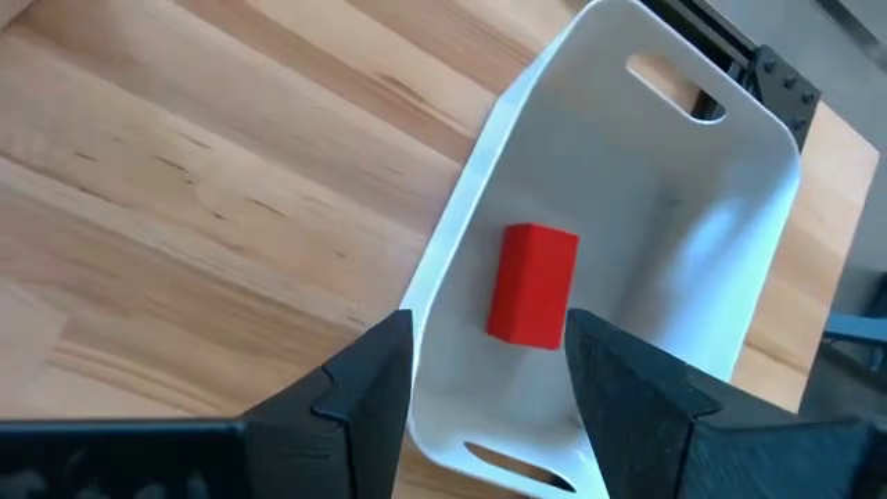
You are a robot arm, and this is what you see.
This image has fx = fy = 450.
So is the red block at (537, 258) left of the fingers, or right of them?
Right!
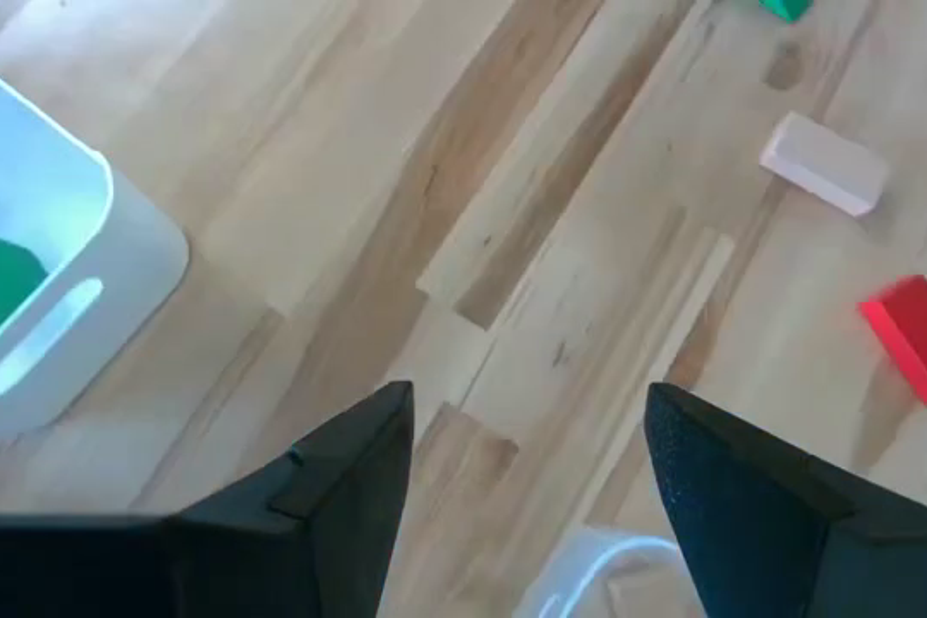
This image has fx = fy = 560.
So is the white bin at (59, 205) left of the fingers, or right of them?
Left!
